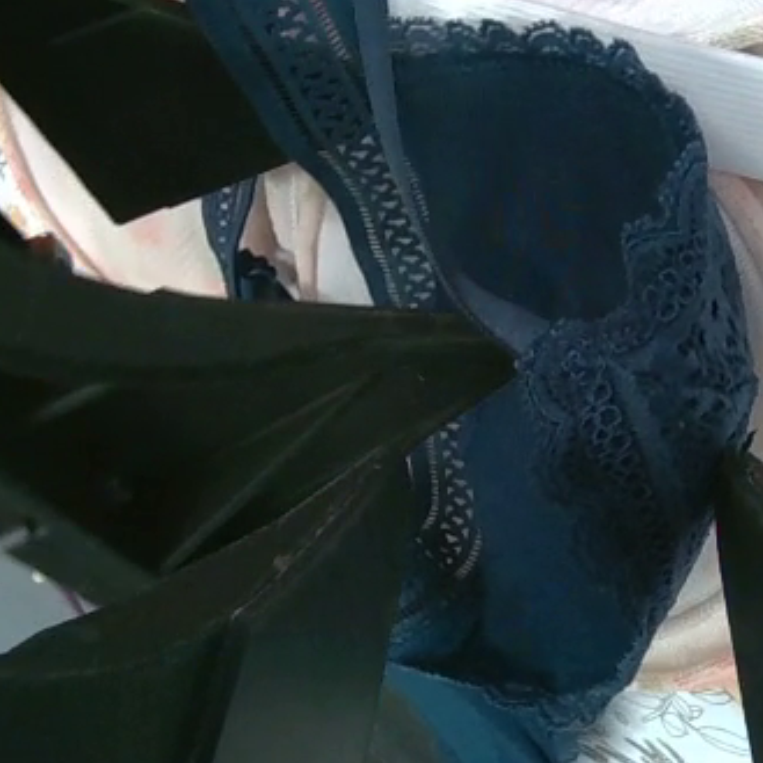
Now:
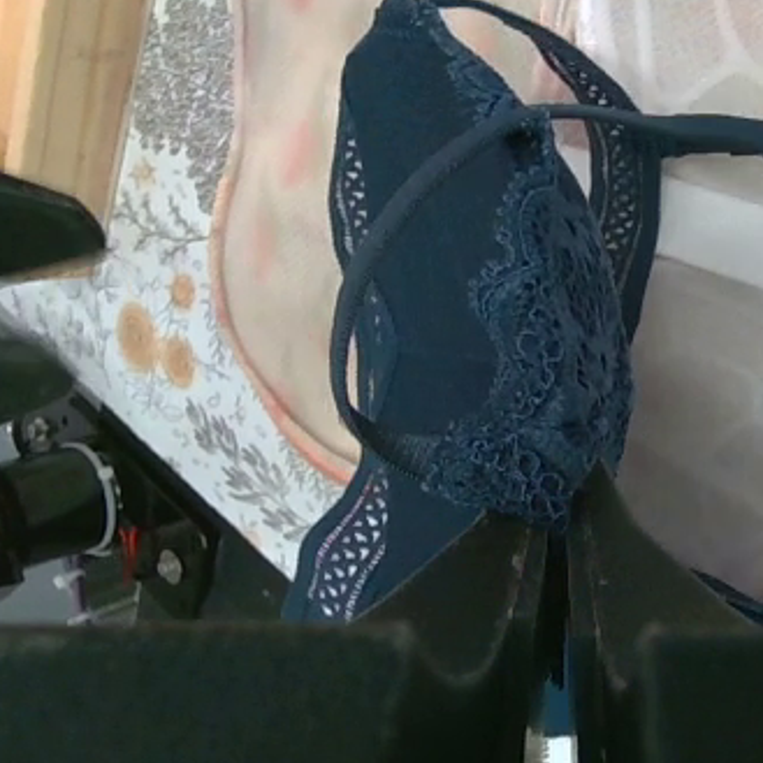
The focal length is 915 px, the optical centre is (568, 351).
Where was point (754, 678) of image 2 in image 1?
on the gripper
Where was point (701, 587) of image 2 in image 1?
on the gripper
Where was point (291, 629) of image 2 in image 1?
on the gripper
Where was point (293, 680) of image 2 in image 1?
on the gripper
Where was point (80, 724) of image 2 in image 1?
on the gripper
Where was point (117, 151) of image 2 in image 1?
out of view
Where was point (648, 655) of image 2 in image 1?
on the gripper
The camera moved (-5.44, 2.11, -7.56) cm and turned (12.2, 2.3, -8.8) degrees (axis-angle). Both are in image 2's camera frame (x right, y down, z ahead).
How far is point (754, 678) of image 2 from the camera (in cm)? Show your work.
In image 1: it moves with the camera, so can't triangulate
Estimated depth ≈ 3.3 cm
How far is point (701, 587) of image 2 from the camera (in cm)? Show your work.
In image 1: it moves with the camera, so can't triangulate
Estimated depth ≈ 8.9 cm
